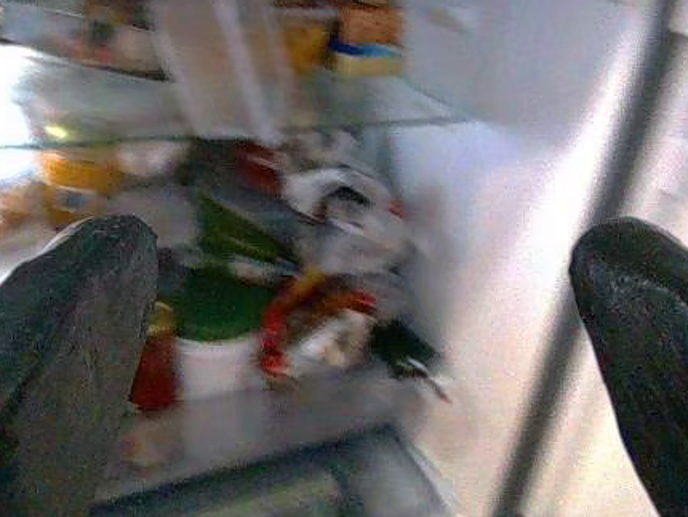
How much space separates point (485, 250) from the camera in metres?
0.55

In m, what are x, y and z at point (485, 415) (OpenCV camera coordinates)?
(0.120, 0.134, 0.576)

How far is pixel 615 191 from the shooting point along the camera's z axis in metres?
0.43

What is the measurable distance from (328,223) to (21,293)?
512 millimetres

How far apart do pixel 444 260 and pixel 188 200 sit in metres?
0.24

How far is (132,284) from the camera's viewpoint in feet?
0.29

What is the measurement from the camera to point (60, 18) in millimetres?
383

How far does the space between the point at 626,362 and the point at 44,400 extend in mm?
71

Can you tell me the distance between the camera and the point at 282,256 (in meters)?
0.62

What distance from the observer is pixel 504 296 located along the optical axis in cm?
53.3

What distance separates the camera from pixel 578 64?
0.44 m

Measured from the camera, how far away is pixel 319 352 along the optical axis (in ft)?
1.92

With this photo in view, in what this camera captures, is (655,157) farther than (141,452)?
No

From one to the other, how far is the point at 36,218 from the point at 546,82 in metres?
0.39

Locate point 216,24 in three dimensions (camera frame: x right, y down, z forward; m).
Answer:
(-0.075, -0.137, 0.365)

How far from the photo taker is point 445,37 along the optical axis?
551 millimetres

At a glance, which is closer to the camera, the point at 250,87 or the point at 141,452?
the point at 250,87

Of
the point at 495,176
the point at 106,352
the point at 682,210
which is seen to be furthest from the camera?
the point at 495,176

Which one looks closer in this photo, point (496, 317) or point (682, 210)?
point (682, 210)

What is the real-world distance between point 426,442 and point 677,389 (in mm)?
613

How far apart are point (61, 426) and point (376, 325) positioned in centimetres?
54.8

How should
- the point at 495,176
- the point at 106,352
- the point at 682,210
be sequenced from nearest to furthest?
the point at 106,352, the point at 682,210, the point at 495,176

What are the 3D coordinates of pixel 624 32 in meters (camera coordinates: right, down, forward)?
(0.176, -0.142, 0.405)
